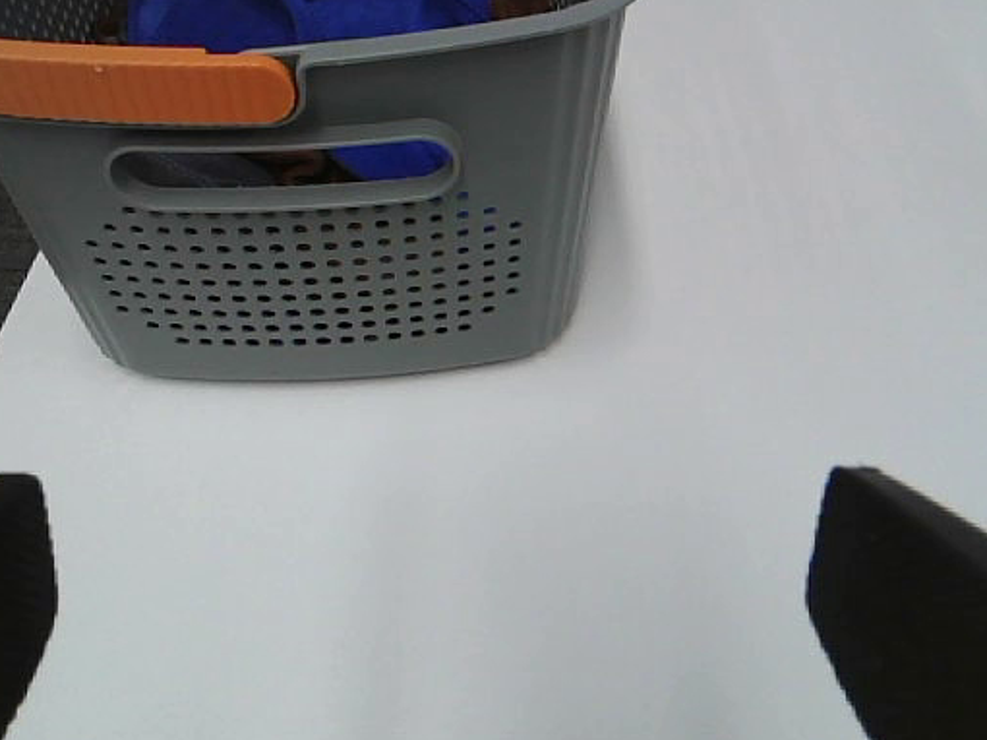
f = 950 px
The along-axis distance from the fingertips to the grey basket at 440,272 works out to 26.3 cm.
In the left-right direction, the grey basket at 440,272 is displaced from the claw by 0.6 cm right.
